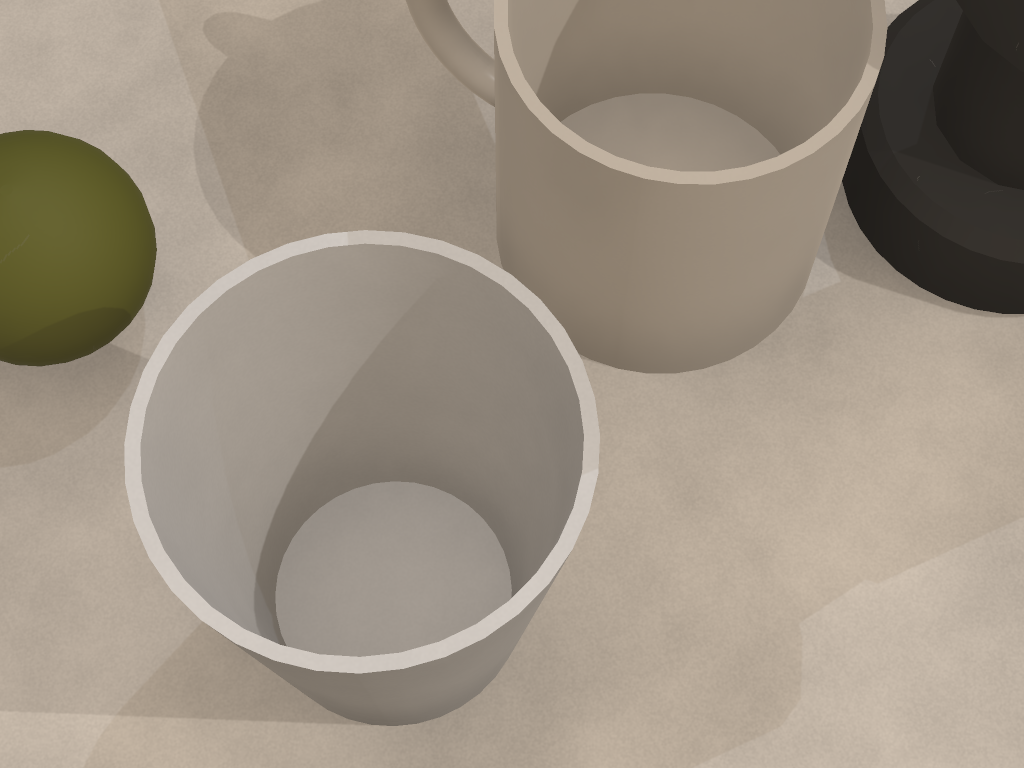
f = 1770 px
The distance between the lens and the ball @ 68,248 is 404 mm.
